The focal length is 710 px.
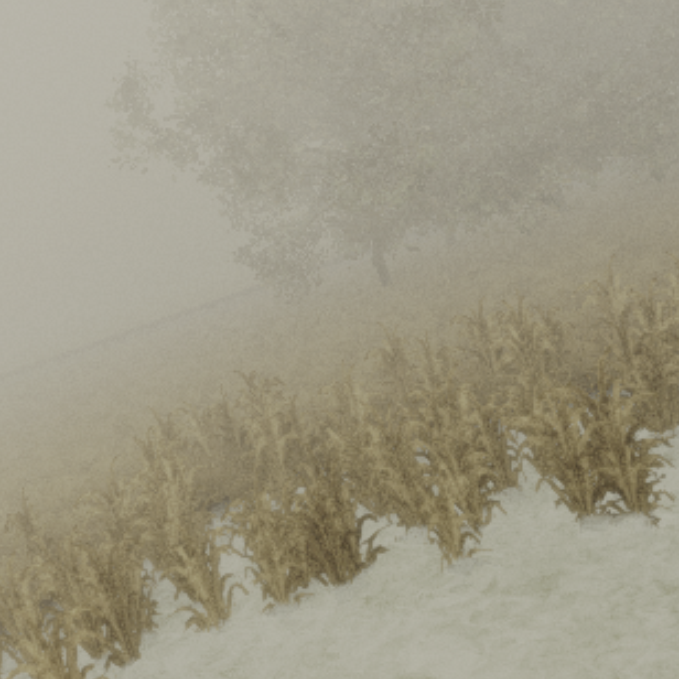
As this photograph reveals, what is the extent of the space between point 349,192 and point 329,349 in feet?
20.5

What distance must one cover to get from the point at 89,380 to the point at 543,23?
893 inches

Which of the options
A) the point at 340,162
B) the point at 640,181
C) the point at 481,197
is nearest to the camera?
the point at 340,162

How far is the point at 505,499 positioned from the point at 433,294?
13762 mm

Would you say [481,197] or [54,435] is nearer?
[54,435]

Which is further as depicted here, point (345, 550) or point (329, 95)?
point (329, 95)

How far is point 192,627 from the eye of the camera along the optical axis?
876cm

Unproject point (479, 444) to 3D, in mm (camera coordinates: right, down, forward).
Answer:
(1692, 1350, 9380)

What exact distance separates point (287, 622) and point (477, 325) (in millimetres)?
6158

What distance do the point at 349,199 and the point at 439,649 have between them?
17.3 metres

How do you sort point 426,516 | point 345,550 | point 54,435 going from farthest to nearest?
1. point 54,435
2. point 426,516
3. point 345,550

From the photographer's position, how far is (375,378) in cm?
1571

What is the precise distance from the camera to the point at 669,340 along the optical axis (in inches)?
419

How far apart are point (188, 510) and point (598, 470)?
538cm

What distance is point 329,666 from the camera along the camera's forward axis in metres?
7.66

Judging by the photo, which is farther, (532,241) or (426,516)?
(532,241)

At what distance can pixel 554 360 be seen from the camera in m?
11.2

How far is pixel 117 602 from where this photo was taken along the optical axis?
7.61m

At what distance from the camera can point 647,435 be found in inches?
417

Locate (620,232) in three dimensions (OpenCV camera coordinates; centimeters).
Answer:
(820, -318, 2318)
